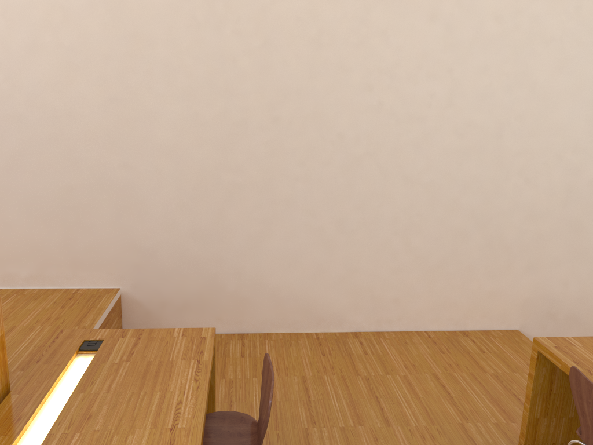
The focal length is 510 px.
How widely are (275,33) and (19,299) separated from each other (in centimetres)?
253

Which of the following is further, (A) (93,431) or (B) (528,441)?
(B) (528,441)

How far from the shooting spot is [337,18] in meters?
3.55

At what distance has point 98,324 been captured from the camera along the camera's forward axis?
323 centimetres

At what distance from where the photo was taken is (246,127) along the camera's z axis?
3.65 metres

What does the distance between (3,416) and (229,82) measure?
2474 mm

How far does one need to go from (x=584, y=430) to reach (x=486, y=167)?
220 centimetres

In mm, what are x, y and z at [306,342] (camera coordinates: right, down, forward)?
(72, 902, 3856)

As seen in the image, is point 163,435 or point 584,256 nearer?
point 163,435

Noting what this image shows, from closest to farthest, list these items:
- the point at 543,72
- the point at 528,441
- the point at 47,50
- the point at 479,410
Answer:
the point at 528,441 → the point at 479,410 → the point at 47,50 → the point at 543,72

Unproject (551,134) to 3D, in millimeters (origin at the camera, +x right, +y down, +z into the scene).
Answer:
(1931, -664, 3887)

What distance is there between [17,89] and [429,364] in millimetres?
3377

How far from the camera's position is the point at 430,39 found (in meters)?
3.64

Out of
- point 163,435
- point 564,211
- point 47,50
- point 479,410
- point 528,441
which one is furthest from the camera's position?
point 564,211

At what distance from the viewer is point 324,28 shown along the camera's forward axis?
3.56 metres

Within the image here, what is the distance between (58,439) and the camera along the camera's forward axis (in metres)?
1.72

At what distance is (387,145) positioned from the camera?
378cm

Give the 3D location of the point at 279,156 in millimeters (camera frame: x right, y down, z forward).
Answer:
(-124, -476, 3718)

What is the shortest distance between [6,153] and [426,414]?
10.6 feet

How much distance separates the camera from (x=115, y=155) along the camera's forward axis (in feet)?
11.8

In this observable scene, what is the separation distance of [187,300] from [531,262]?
2.72m

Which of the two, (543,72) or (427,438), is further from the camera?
(543,72)

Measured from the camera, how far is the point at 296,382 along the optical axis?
3.30 m
